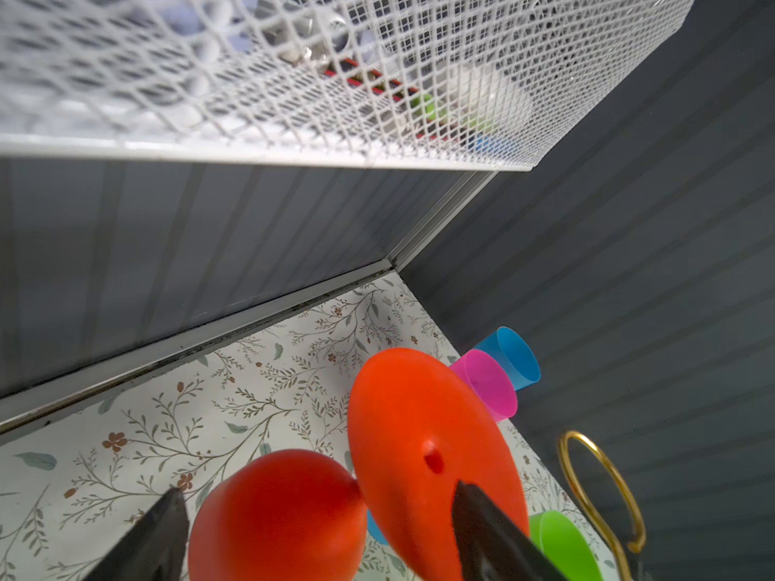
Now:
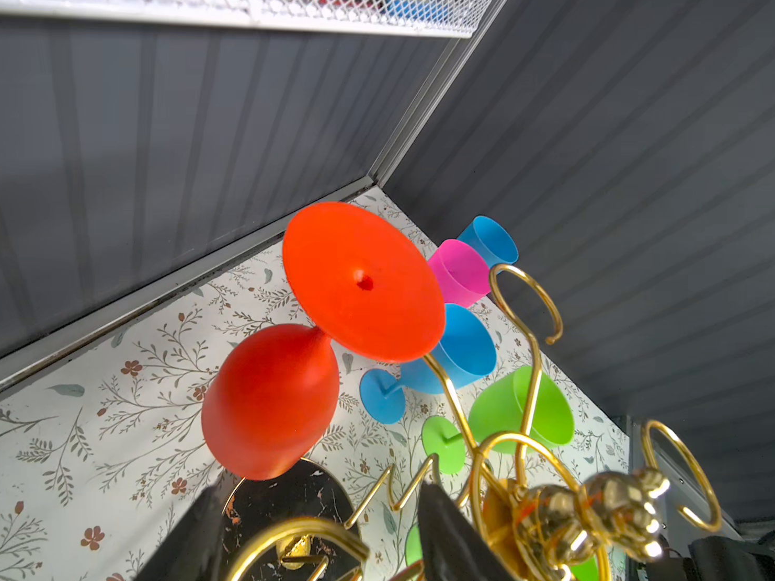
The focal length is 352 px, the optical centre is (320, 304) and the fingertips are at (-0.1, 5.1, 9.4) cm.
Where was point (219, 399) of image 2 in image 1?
[217, 534]
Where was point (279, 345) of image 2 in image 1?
[304, 490]
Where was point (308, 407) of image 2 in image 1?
[326, 579]
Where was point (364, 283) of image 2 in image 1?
[433, 459]
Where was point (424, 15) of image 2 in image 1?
[502, 151]
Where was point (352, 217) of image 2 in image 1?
[423, 373]
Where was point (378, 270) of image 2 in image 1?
[451, 445]
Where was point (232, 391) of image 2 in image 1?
[237, 534]
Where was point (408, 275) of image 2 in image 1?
[483, 455]
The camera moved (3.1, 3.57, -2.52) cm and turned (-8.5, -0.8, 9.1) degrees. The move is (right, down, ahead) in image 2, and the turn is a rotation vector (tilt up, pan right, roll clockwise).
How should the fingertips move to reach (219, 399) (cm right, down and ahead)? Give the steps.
In image 1: (217, 534)
Lens distortion: small
Without the rotation = (217, 534) rotated by (8.5, 0.8, -9.1) degrees = (261, 477)
Shift in y = 477 - 399 = 78 px
Pixels from centre = 477 - 304 = 173 px
Depth = (focal length * move down - pixels from centre * move ahead) / shift = (352 * 3.57 - 173 * (-2.52)) / 78 = (1256.64 - (-435.96)) / 78 = 1692.6 / 78 = 21.7 cm
Right of the camera ≈ -6.3 cm
Down from the camera ≈ 5.5 cm
From the fingertips = (right, down, depth) - fingertips = (-6.3, 5.5, 21.7) - (-0.1, 5.1, 9.4) = (-6.2, 0.4, 12.3) cm
Between the fingers? no
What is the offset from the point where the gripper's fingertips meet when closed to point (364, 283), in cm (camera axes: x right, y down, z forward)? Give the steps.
In image 1: (433, 459)
Lens distortion: small, but non-square pixels can throw off triangulation
Depth by eye ≈ 14.9 cm
Right of the camera = (x - centre x) * depth / focal length = (364 - 320) * 14.9 / 352 = 1.9 cm
Down from the camera = (y - centre y) * depth / focal length = (283 - 304) * 14.9 / 352 = -0.9 cm
From the fingertips = (right, down, depth) - fingertips = (1.9, -0.9, 14.9) - (-0.1, 5.1, 9.4) = (2.0, -6.0, 5.5) cm
Between the fingers? no
